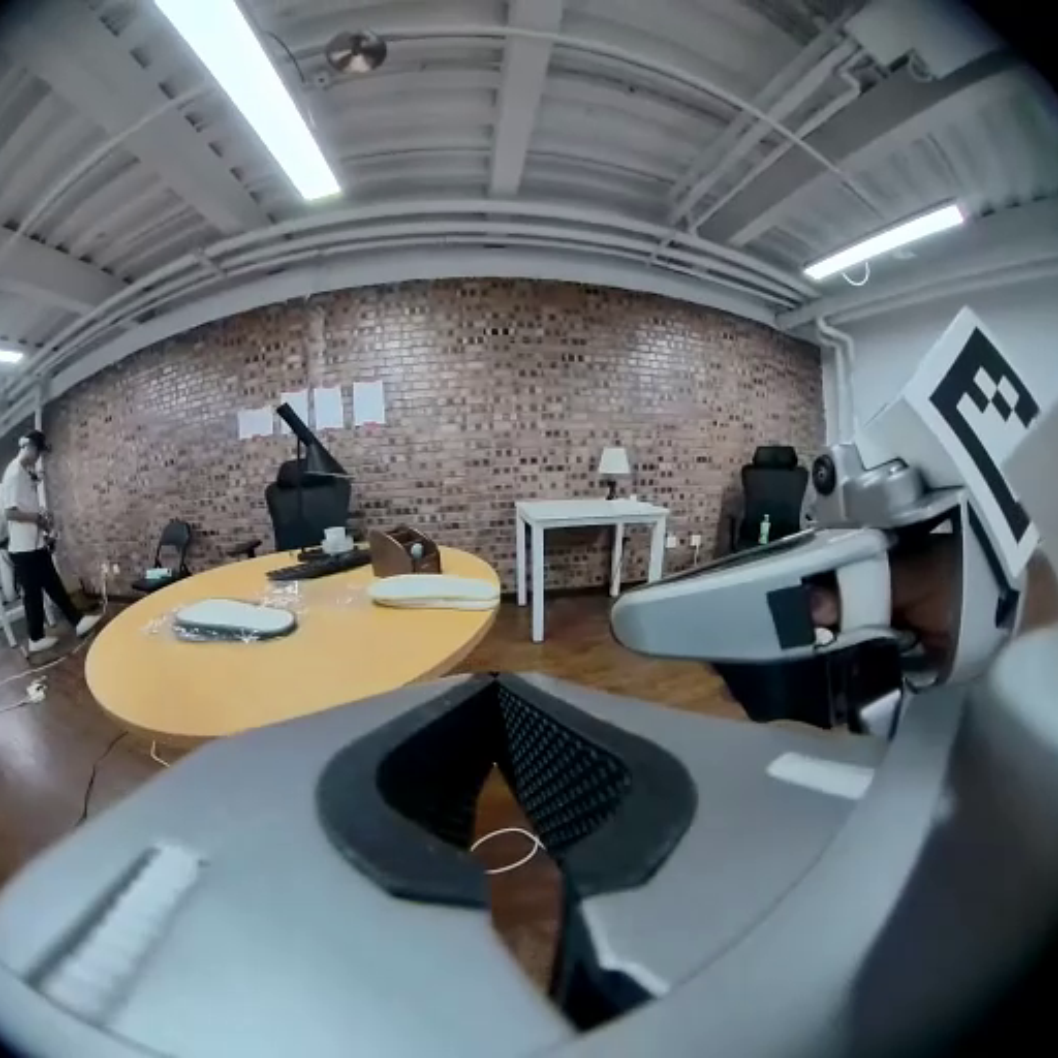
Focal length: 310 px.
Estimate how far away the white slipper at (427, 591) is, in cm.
64.4
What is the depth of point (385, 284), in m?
1.850
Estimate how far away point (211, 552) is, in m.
2.032
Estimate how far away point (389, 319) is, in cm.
189.9
